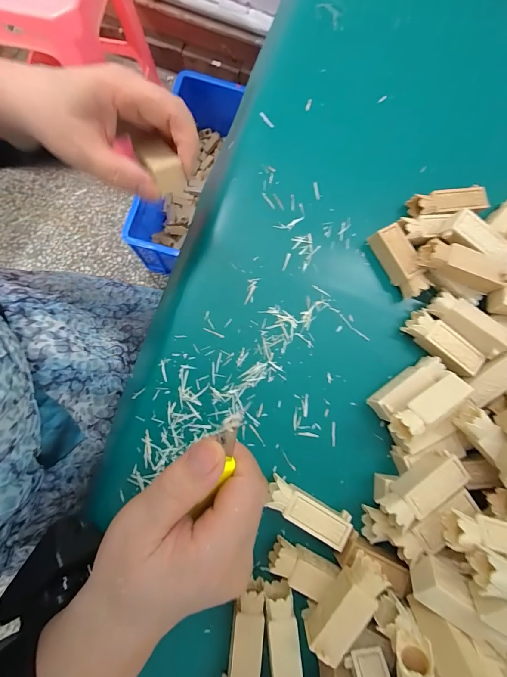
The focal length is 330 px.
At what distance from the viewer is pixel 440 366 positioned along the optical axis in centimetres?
26.4

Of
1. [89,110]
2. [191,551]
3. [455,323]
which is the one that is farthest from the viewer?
[455,323]

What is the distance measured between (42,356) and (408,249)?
1.086 ft

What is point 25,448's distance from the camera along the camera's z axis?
0.214 m

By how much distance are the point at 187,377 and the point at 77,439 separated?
0.127 m

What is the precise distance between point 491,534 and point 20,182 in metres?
1.350

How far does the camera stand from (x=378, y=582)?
0.214m

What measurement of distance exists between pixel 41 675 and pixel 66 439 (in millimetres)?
161

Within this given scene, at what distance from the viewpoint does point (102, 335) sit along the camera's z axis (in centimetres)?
37.5

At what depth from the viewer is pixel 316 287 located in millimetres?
282

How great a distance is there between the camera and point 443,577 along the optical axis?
215mm

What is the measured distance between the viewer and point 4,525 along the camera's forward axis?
0.207m

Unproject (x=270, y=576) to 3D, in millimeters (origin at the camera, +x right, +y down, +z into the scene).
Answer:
(12, 171, 252)

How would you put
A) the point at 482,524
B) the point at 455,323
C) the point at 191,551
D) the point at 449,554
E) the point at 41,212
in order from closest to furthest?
the point at 191,551 → the point at 482,524 → the point at 449,554 → the point at 455,323 → the point at 41,212

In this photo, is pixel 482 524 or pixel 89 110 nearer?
pixel 89 110

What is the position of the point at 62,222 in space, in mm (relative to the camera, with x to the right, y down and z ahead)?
(-612, -372, 1028)

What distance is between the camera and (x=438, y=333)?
0.269 metres

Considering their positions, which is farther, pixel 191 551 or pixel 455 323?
pixel 455 323

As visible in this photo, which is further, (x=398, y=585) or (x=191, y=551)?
(x=398, y=585)

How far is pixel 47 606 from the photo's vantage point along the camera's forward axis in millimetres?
196

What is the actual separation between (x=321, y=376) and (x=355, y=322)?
0.177 ft

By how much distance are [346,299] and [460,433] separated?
0.132 m

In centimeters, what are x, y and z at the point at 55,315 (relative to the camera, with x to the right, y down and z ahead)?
(-19.9, -2.5, 32.7)
